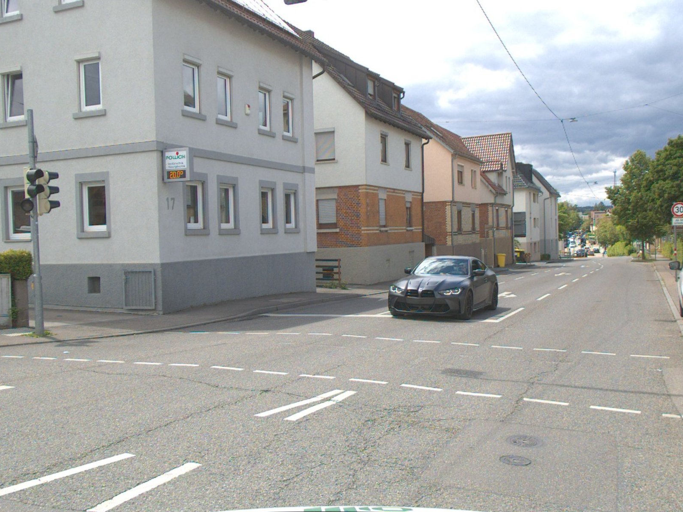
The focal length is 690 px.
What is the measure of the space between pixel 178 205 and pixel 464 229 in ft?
107

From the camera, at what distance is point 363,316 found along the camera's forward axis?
16739 mm

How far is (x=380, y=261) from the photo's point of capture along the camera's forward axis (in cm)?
3226

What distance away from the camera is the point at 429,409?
6.80 metres

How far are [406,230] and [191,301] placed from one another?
63.5 feet

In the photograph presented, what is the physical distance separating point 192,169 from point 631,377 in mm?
12013

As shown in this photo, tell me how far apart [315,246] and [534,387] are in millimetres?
18172

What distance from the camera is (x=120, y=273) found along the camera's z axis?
1806cm

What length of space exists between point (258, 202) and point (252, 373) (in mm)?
13922

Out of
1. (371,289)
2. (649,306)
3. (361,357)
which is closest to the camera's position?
(361,357)

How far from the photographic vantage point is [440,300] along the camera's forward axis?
612 inches

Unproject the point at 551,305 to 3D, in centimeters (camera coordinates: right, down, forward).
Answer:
(586, 132, 1945)

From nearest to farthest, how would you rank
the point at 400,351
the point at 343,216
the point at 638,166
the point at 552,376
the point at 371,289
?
the point at 552,376 < the point at 400,351 < the point at 371,289 < the point at 343,216 < the point at 638,166

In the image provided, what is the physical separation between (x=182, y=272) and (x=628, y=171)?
66.2 meters

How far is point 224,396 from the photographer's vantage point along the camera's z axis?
23.8 feet

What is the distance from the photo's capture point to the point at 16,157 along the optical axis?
19.5 meters

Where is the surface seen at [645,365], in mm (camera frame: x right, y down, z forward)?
(4146, 1426, 9549)

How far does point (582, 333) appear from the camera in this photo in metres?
13.1

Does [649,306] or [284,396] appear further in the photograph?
[649,306]

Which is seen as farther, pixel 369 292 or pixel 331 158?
pixel 331 158

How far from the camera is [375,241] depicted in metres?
32.1

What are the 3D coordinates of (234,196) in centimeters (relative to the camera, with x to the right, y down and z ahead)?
(-326, -173, 2104)

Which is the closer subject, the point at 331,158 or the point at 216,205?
the point at 216,205
